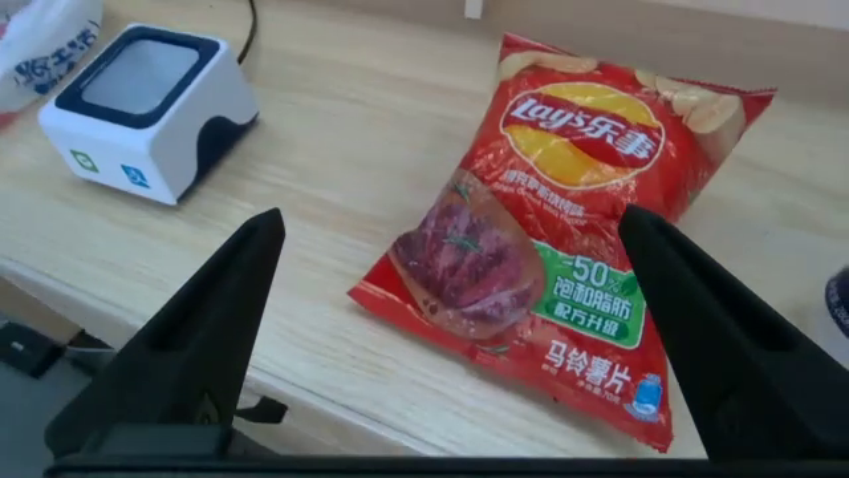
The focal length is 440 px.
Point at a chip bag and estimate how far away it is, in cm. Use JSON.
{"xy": [506, 280], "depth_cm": 21.6}
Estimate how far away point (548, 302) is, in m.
0.208
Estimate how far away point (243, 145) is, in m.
0.358
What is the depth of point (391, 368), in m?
0.253
